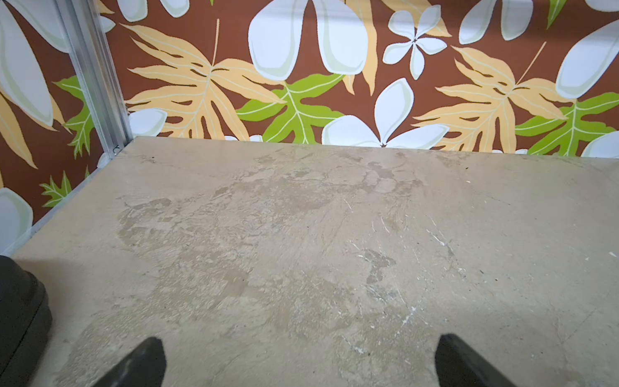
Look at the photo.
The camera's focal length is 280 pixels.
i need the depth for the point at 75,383 181 mm
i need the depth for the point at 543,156 513 mm
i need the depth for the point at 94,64 412 mm
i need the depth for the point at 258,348 209 mm
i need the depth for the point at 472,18 423 mm
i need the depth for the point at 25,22 326 mm
